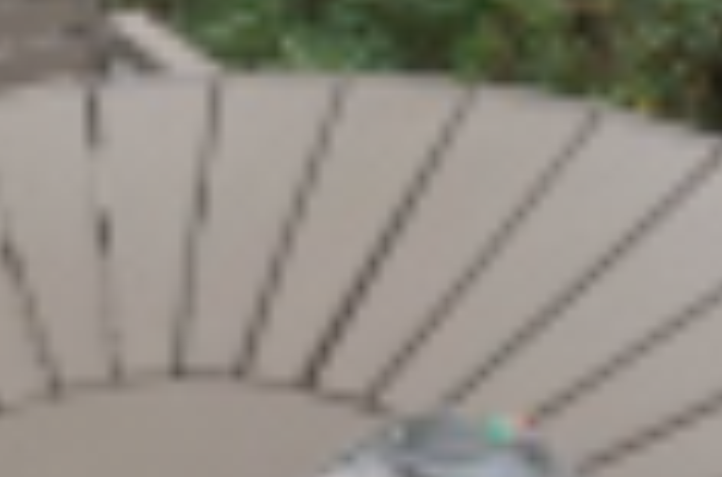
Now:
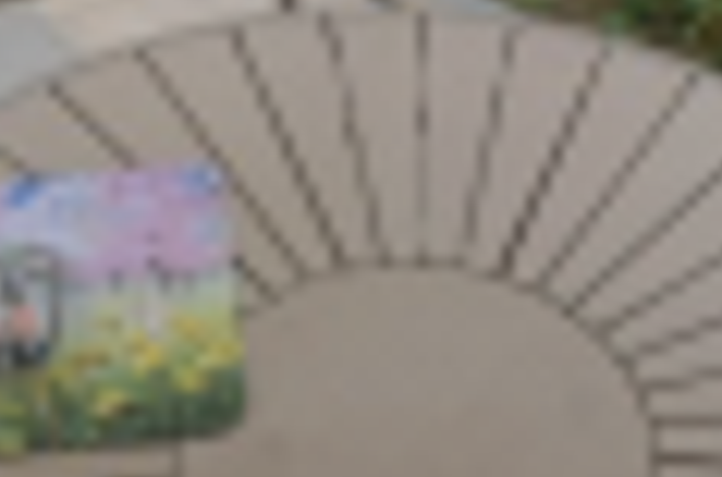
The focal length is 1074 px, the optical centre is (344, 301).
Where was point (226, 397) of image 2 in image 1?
out of view
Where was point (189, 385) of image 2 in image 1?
out of view
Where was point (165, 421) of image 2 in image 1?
out of view
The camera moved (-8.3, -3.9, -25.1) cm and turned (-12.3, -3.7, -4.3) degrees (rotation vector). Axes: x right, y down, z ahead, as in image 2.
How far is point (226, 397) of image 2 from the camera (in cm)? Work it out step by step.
Same point in image 1: out of view, so can't triangulate
Depth by eye ≈ 57.9 cm
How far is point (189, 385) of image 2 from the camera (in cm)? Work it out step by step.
Same point in image 1: out of view, so can't triangulate
Depth by eye ≈ 58.5 cm
